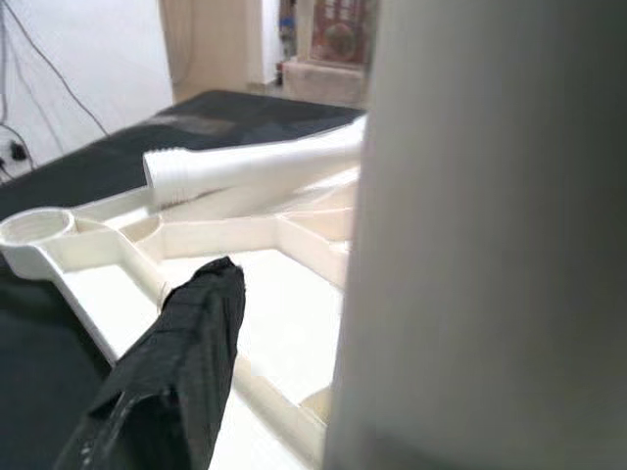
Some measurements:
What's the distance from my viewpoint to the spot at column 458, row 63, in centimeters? 6.1
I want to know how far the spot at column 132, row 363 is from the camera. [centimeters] 6.4
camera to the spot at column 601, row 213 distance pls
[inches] 2.1
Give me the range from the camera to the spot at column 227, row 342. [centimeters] 8.3
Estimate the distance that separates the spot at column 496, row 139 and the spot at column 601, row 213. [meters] 0.017
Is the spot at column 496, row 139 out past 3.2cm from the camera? Yep.
